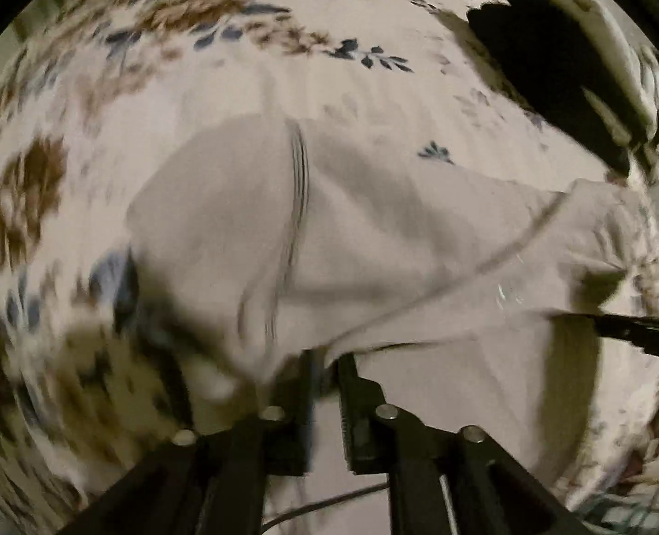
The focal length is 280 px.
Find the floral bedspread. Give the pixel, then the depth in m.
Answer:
(182,62), 0.187 m

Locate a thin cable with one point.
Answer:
[320, 505]

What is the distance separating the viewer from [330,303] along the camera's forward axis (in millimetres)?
142

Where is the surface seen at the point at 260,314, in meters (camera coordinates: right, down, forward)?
(-0.034, 0.023, 0.138)

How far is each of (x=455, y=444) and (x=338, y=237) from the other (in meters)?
0.11

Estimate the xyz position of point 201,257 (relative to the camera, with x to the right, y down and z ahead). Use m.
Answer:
(-0.070, -0.006, 0.143)

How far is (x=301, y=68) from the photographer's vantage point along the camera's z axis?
205mm

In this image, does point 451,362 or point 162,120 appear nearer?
point 451,362

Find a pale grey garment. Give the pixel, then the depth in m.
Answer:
[367, 229], 0.153 m

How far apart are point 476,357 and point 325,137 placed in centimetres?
16.6

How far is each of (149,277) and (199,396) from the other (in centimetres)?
7.3

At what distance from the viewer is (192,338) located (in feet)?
0.44

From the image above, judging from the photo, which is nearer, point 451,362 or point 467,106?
point 451,362

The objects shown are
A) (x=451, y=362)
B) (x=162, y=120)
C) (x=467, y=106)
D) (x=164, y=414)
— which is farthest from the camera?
(x=467, y=106)

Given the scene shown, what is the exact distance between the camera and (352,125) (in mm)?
196

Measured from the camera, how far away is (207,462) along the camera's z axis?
0.194 ft

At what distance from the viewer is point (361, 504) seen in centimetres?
11.6

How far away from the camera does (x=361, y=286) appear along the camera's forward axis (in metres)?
0.14

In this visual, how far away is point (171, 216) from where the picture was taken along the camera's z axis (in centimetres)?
14.7

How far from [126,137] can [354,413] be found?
0.24 m
